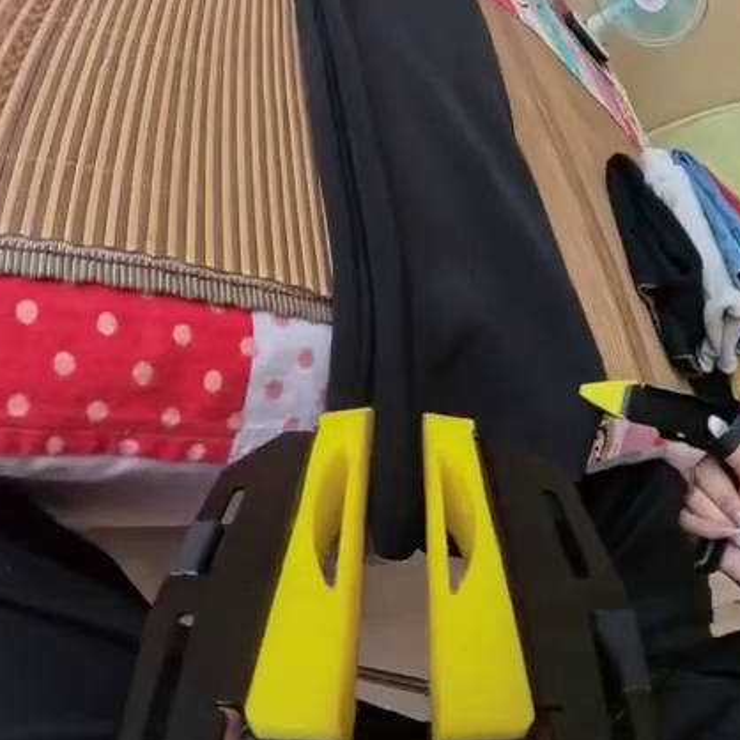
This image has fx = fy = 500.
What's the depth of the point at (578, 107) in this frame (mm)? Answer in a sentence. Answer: The photo places the point at (578, 107) at a depth of 856 millimetres.
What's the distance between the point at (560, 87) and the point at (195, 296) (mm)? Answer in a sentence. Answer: Measured point to point, the point at (560, 87) and the point at (195, 296) are 906 millimetres apart.
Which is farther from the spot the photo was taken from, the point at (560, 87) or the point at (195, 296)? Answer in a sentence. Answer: Between the point at (560, 87) and the point at (195, 296), the one lying at greater depth is the point at (560, 87).
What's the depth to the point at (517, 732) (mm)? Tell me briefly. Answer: The point at (517, 732) is at a depth of 54 millimetres.
